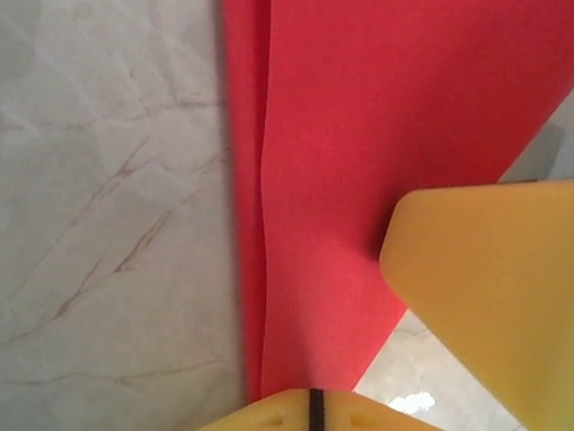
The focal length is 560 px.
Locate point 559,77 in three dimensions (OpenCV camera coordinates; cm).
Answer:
(5.4, -2.7, 10.7)

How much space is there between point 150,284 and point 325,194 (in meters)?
0.028

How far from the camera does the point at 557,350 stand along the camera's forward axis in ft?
0.210

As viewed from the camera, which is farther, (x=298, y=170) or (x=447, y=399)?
(x=447, y=399)

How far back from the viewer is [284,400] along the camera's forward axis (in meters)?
0.085

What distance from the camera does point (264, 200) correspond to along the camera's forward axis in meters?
0.078

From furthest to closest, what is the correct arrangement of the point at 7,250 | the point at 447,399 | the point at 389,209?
1. the point at 447,399
2. the point at 389,209
3. the point at 7,250

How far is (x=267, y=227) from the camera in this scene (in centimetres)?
7.9

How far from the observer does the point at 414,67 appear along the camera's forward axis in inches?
3.37

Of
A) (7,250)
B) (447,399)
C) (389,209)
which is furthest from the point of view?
(447,399)

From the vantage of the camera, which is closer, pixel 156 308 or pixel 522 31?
pixel 156 308

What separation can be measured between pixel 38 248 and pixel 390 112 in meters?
0.053

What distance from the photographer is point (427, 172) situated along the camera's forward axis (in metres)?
0.095

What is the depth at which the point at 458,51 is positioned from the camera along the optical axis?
90mm

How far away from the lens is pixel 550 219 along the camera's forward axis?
0.221ft

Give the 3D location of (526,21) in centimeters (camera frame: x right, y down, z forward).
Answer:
(4.3, -3.4, 9.6)

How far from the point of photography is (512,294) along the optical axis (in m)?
0.070

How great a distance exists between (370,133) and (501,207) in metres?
0.023

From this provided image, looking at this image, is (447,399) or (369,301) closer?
(369,301)

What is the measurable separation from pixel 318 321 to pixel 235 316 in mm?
15

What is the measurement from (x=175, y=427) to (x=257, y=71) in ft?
0.174

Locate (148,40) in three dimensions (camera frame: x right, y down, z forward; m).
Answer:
(-0.016, -0.020, 0.064)

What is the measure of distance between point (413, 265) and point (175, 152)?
0.130 feet
